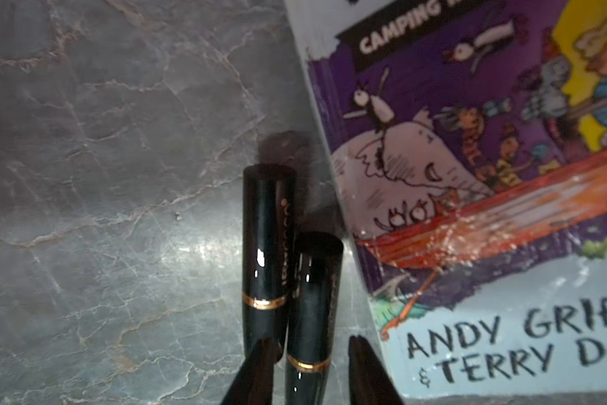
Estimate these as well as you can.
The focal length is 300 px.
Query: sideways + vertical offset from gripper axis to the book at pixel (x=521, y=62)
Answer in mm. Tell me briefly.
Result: The gripper should go 57 millimetres right and 80 millimetres up.
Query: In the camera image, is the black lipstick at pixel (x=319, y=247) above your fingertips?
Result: Yes.
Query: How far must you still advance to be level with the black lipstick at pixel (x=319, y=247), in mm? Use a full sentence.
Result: Ignoring sideways offset, the black lipstick at pixel (x=319, y=247) is ahead of the fingertips along the gripper's pointing direction by 32 millimetres.
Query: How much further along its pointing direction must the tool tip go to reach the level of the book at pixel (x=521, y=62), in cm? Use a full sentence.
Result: Measured along the approach axis, the fingertips are short of the book at pixel (x=521, y=62) by 2.4 centimetres.
